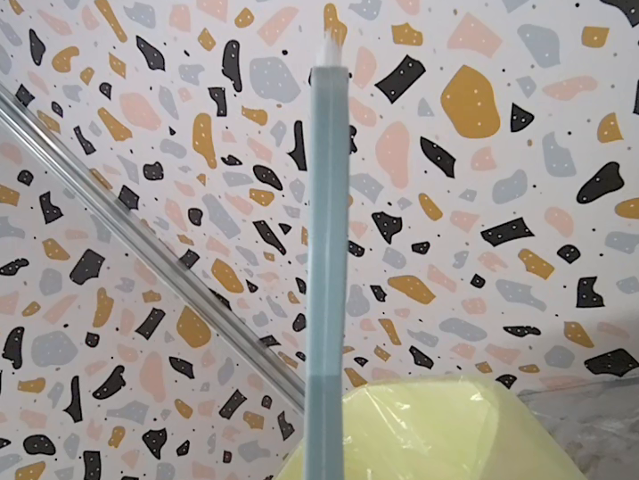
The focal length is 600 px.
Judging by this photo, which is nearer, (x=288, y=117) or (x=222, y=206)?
(x=288, y=117)

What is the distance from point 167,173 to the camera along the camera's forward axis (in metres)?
0.856

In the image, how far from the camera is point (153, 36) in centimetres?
71.7

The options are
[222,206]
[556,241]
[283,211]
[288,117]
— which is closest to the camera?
[556,241]

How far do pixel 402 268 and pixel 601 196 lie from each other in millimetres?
254

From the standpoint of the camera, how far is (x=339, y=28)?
1.946ft

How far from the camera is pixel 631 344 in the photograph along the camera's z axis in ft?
2.079

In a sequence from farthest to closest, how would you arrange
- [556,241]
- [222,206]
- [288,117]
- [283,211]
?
[222,206], [283,211], [288,117], [556,241]

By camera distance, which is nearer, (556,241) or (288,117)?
(556,241)

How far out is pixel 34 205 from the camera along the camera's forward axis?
91.2 cm

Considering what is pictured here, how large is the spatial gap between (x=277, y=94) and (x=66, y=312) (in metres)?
0.467

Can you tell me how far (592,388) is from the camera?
26.60 inches

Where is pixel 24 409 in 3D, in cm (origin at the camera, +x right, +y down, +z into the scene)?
(-41.4, 22.7, 82.4)

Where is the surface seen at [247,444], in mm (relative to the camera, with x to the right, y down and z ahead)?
(-121, 325, 977)

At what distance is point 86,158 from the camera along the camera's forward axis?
92.8cm

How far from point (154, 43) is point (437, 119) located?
0.341 meters

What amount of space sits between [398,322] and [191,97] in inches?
14.74

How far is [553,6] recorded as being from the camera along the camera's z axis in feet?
1.601

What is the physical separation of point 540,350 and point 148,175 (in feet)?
1.896

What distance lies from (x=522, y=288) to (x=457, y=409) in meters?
0.329

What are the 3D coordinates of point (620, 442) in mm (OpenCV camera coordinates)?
(300, 191, 576)

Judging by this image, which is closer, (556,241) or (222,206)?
(556,241)

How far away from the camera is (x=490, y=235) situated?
0.647 m
